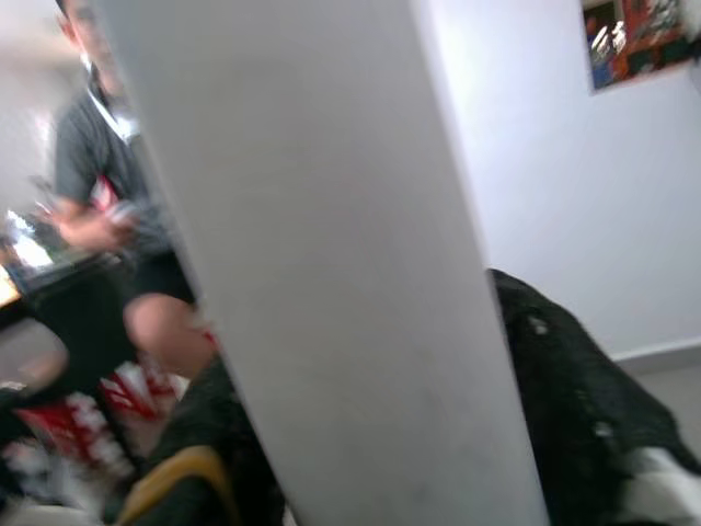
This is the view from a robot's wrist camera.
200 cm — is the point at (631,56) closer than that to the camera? Yep
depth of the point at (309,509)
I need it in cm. 5.9 cm
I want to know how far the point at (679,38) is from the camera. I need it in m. 0.929 m
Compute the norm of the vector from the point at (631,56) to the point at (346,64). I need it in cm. 115.3 cm
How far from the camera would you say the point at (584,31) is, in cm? 94.9 cm
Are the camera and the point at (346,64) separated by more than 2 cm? Yep
